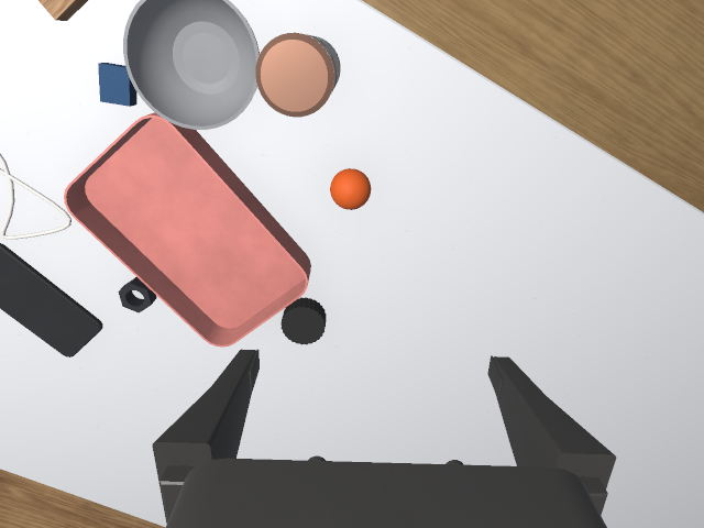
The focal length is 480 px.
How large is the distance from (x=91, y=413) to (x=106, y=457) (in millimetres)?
76

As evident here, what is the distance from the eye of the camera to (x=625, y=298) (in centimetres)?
53.8

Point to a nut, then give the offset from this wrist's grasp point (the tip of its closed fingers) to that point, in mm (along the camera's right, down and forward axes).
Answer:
(133, 300), offset (-252, 4, 352)

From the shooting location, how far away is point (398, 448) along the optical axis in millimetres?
634

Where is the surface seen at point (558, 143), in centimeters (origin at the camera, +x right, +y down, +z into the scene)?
(20.0, -11.7, 46.8)

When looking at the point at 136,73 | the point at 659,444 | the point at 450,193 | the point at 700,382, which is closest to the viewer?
the point at 136,73

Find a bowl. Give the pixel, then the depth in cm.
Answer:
[191,61], 43.7 cm

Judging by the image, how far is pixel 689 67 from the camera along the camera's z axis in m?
1.160

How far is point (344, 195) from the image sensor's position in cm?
45.1

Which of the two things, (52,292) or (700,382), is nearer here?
(52,292)

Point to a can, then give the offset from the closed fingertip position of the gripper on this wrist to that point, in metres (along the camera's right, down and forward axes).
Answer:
(297,74), offset (-0.045, -0.163, 0.135)

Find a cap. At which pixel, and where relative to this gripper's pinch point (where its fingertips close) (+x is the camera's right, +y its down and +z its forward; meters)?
(304, 321), offset (-0.061, 0.026, 0.345)

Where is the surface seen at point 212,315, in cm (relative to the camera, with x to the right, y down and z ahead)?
(-15.9, 5.8, 54.9)

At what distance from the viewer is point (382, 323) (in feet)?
1.821

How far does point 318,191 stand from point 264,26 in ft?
0.516

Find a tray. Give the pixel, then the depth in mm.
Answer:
[189,230], 507 mm

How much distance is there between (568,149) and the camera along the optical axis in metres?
0.470

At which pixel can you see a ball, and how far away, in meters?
(350,188), 0.449 meters

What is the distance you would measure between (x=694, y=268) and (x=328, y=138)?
1.370ft

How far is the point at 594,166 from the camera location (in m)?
0.477

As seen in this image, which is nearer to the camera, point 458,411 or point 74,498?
point 458,411

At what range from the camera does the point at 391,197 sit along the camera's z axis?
492 millimetres

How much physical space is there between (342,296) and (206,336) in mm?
155
